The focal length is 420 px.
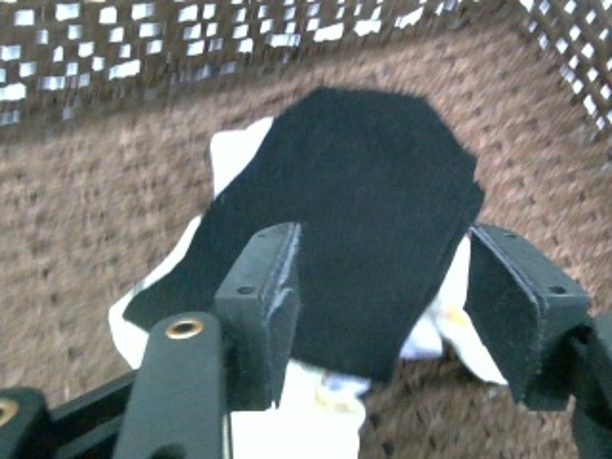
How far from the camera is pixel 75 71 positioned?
195mm

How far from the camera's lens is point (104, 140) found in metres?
0.201

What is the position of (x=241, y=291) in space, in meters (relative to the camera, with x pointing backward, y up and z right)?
(-0.075, -0.011, -0.011)

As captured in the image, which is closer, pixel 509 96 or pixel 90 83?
pixel 90 83

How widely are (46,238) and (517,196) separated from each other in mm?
223

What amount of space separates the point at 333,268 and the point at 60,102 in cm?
15.7

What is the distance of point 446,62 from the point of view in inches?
9.06

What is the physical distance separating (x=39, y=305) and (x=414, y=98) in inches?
7.15

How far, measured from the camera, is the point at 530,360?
7.2cm

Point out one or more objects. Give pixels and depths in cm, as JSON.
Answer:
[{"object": "crumpled white cloth", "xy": [234, 152], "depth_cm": 16.4}, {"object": "basket floor", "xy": [54, 220], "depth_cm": 18.8}]

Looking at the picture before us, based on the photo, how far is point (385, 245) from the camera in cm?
13.6

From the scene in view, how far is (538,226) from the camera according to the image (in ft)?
0.671

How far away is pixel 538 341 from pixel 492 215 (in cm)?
14.7

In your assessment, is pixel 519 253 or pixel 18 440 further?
pixel 519 253

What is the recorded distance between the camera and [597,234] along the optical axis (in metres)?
0.205

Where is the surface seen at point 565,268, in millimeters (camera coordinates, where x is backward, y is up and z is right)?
(-198, -20, 131)

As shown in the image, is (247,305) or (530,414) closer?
(247,305)

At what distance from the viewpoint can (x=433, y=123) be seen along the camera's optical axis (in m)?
0.178
